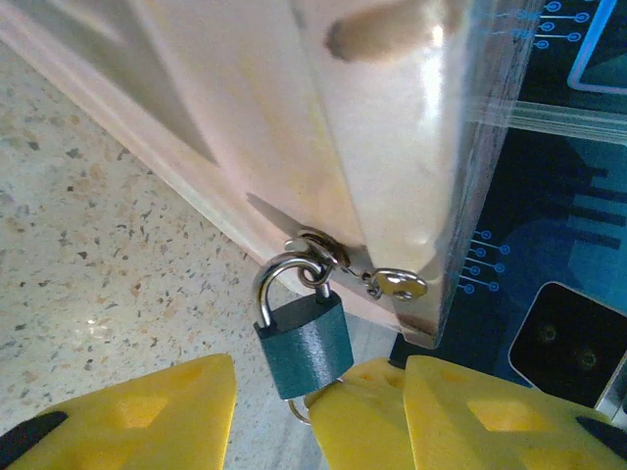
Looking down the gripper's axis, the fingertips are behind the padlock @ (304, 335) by 1.2 cm.
